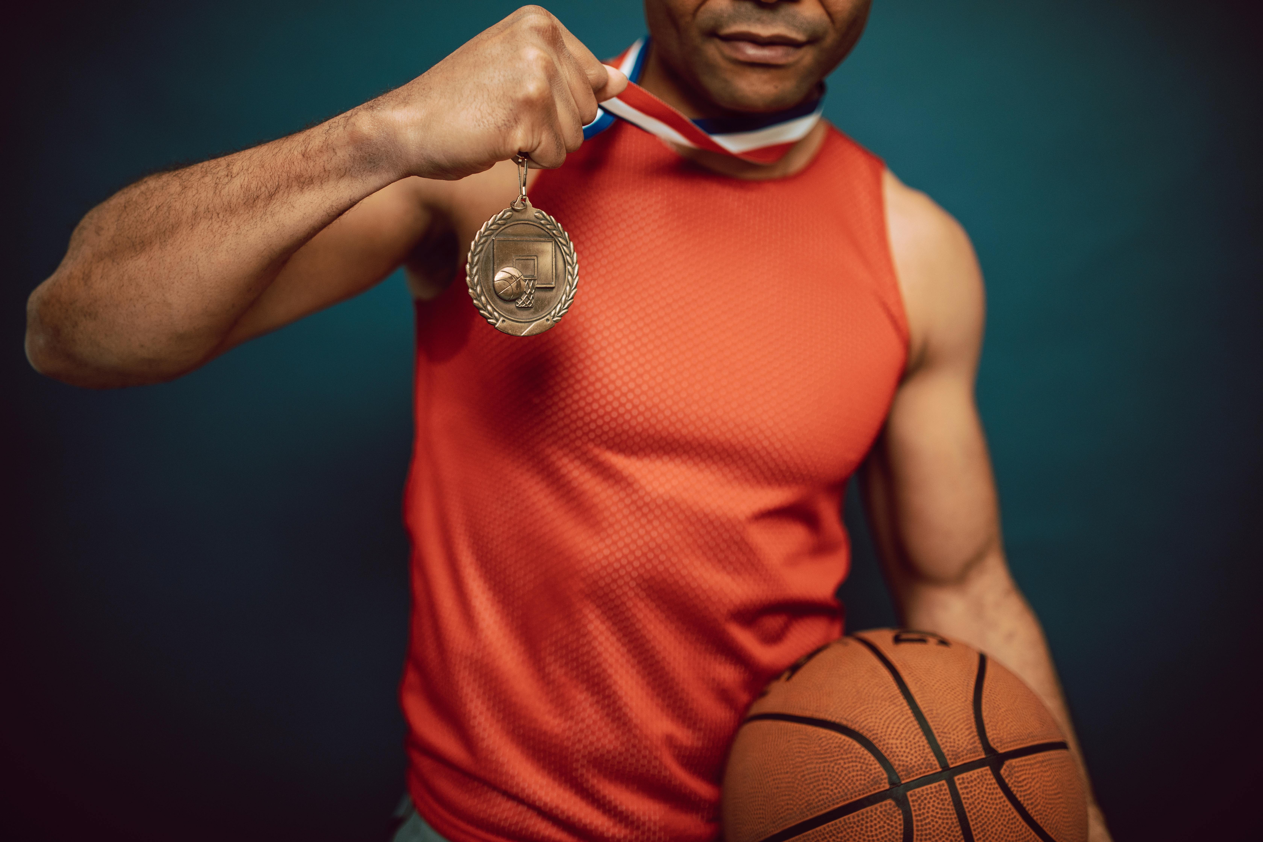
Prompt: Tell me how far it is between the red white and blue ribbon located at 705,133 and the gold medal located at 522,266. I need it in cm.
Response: About 19.2 cm apart.

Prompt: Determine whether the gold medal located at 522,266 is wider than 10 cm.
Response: no

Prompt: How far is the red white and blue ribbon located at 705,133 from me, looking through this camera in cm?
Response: Depth: 65.9 cm.

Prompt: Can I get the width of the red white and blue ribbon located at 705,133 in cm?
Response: About 2.0 cm across.

